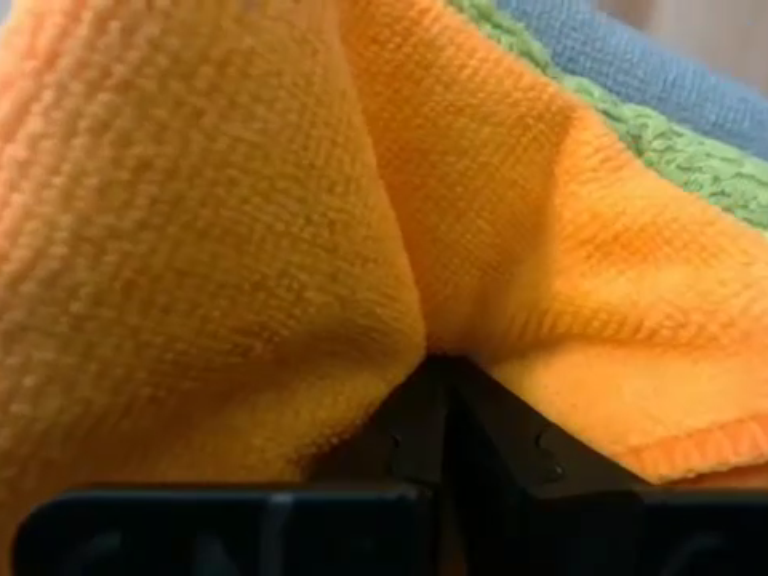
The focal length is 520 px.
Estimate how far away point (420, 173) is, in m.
0.097
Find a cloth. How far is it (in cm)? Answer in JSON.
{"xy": [605, 53], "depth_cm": 11.4}
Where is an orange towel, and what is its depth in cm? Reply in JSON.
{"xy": [264, 192], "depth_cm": 7.1}
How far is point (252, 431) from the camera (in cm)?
8.0
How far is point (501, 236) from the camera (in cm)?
10.1
